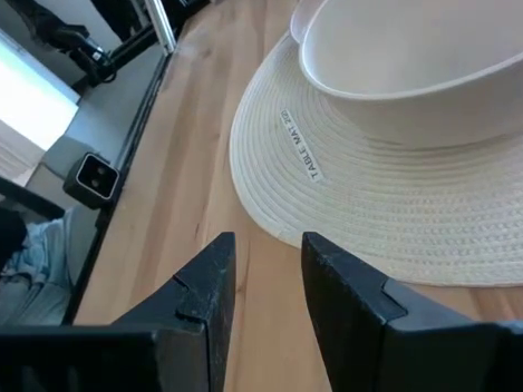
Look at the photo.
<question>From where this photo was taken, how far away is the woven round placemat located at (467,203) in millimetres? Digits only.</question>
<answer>176</answer>
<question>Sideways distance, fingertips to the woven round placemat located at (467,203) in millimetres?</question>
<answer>right: 99</answer>
